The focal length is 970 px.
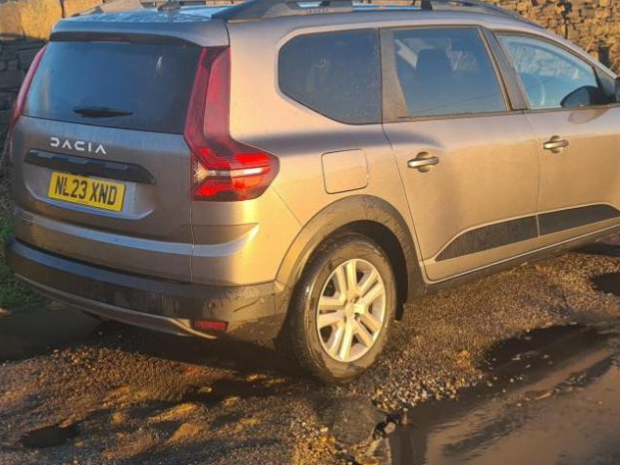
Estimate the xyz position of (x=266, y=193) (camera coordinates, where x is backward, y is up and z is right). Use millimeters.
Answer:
(-4108, 165, -186)

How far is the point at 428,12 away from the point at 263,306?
1.96 meters

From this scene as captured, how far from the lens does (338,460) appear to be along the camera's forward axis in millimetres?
3851

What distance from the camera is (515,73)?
5439 mm

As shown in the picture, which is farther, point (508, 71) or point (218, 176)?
point (508, 71)

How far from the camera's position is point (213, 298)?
13.5ft

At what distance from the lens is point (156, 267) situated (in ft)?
13.8

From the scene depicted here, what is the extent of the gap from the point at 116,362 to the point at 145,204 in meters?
1.14

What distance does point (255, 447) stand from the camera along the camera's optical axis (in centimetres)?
394

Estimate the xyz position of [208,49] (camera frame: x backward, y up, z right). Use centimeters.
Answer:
(-415, 79, -44)

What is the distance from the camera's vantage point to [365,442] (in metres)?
4.01

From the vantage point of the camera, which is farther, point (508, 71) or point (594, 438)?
point (508, 71)

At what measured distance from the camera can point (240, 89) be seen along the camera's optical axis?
4150 mm

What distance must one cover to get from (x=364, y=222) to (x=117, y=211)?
1150 mm

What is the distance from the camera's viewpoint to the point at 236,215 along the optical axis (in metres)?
4.06

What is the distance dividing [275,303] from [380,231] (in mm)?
728

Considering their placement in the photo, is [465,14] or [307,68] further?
[465,14]

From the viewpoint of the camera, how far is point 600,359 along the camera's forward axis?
488 cm

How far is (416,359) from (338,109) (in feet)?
4.39

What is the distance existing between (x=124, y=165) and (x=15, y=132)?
0.93 m

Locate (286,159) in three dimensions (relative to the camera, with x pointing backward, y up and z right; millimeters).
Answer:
(-4187, 318, -100)
